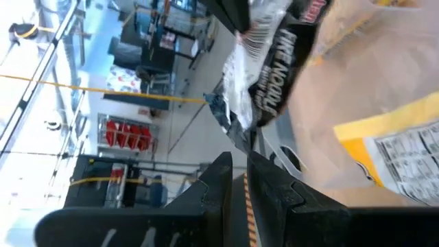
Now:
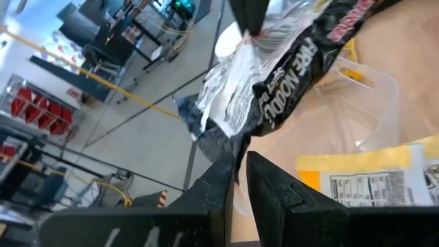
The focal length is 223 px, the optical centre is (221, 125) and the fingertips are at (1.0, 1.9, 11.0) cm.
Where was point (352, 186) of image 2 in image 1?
[403, 144]
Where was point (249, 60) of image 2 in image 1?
[244, 62]
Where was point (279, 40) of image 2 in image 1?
[265, 32]
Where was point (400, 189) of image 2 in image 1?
out of view
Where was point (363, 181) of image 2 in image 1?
[414, 137]
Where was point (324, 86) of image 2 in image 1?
[364, 24]
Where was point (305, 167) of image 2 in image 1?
[346, 137]
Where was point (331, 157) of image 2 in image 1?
[370, 120]
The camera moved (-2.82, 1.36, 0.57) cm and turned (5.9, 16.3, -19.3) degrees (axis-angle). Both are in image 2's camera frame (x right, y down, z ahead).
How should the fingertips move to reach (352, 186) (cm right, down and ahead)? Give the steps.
Match in image 1: (403, 144)
Lens distortion: small
Without the rotation = (403, 144) rotated by (-5.9, -16.3, 19.3) degrees = (302, 204)
Disparity in x = 302 − 352 = -50 px
Pixels from centre = 302 − 221 = 81 px
Depth = (focal length × move right − pixels from centre × move ahead) ÷ disparity = (223 × (-2.82) − 81 × 0.57) ÷ (-50) = (-628.86 − 46.17) ÷ (-50) = -675.03 ÷ (-50) = 13.5 cm
Right of the camera = (x − centre x) × depth ÷ focal length = (352 − 221) × 13.5 ÷ 223 = 7.9 cm
Down from the camera = (y − centre y) × depth ÷ focal length = (186 − 125) × 13.5 ÷ 223 = 3.7 cm
Offset = (right, down, depth) − fingertips = (7.9, 3.7, 13.5) − (1.0, 1.9, 11.0) = (6.9, 1.8, 2.5) cm
Between the fingers? no
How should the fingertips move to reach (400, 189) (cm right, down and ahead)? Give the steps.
Match in image 1: out of view, so can't triangulate
Estimated depth ≈ 11.5 cm
Right of the camera ≈ 9.4 cm
Down from the camera ≈ 3.4 cm
Offset = (right, down, depth) − fingertips = (9.4, 3.4, 11.5) − (1.0, 1.9, 11.0) = (8.4, 1.5, 0.5) cm
Between the fingers? no
